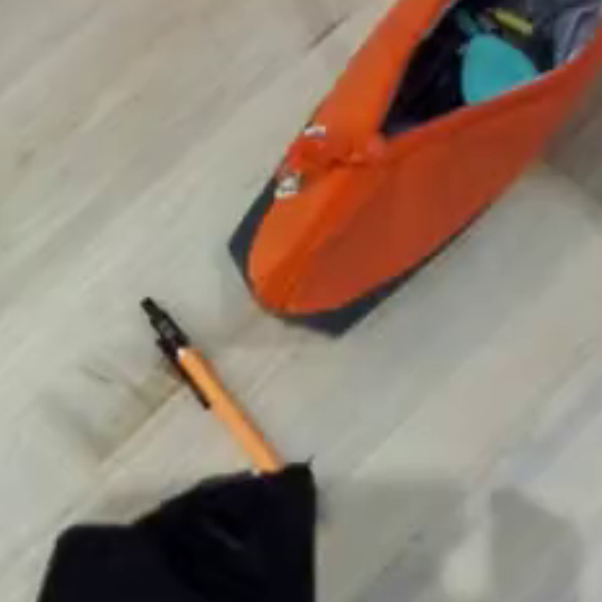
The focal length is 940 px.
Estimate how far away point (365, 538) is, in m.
0.476
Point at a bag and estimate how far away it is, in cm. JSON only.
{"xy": [422, 138], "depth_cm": 40.8}
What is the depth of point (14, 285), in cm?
48.3
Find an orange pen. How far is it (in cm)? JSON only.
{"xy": [207, 388], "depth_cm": 47.3}
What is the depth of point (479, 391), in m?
0.491
